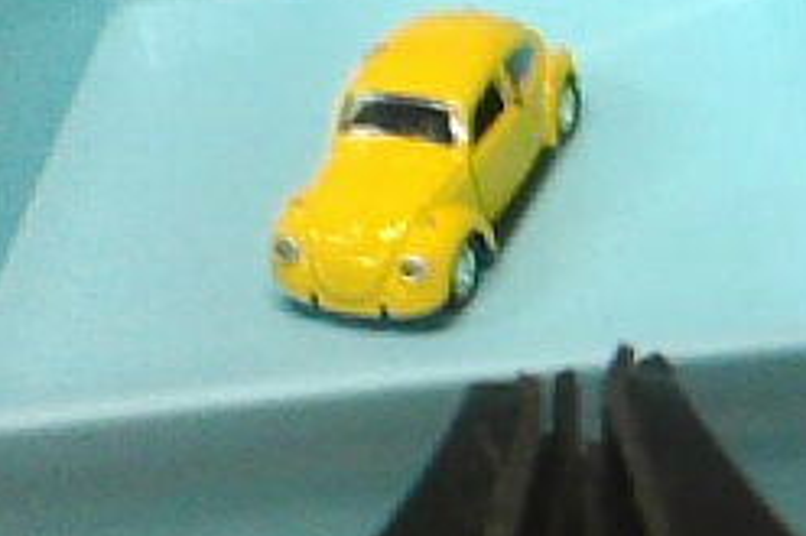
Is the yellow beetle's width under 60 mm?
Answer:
yep
